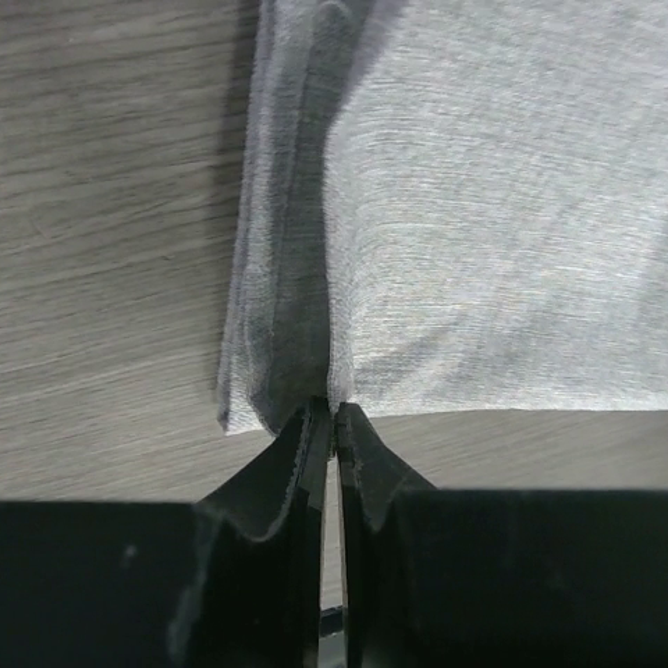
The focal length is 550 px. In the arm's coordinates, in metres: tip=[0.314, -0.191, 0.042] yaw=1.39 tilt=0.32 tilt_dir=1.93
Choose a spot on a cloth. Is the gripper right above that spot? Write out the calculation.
Cloth: pixel (515, 202)
Going straight down, the gripper lands at: (316, 366)
Gap right in the picture: about 0.062 m
Gap up in the picture: about 0.039 m
Picture right, in the arm's axes = (cos(yaw), sin(yaw)) = (cos(1.39), sin(1.39)) = (0.180, 0.984)
Picture up, in the arm's axes = (-sin(yaw), cos(yaw)) = (-0.984, 0.180)
Move = gap right * picture right + gap up * picture up = 0.062 * (0.180, 0.984) + 0.039 * (-0.984, 0.180) = (-0.027, 0.068) m
Target = tip + move = (0.314, -0.191) + (-0.027, 0.068) = (0.287, -0.123) m
Distance to move = sqrt((-0.027)^2 + 0.068^2) = 0.073 m
Lined up (within 0.02 m)? 0.073 >= 0.02, so no
